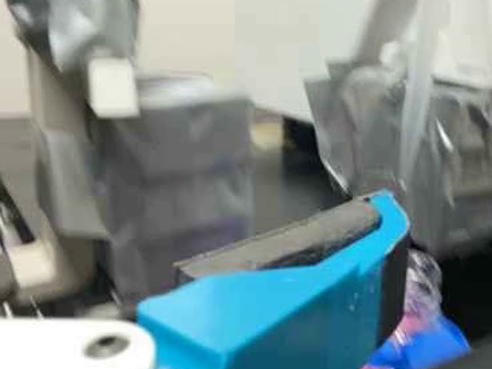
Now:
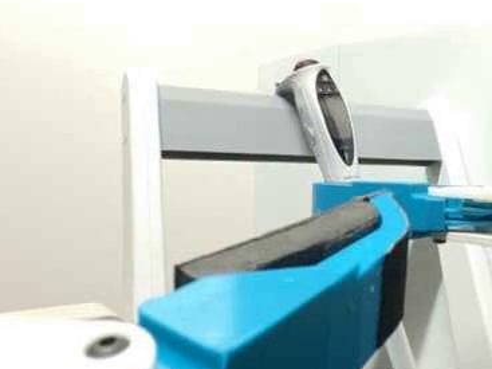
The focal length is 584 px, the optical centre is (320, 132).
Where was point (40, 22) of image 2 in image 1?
out of view
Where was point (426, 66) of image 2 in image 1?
out of view
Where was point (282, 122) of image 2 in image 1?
out of view
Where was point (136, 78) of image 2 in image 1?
out of view
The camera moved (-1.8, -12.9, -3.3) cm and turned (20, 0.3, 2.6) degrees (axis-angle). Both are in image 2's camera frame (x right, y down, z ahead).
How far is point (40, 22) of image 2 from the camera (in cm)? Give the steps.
Same point in image 1: out of view, so can't triangulate
Depth by eye ~ 85.0 cm
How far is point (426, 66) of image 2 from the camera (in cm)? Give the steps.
Same point in image 1: out of view, so can't triangulate
Depth by eye ~ 58.9 cm
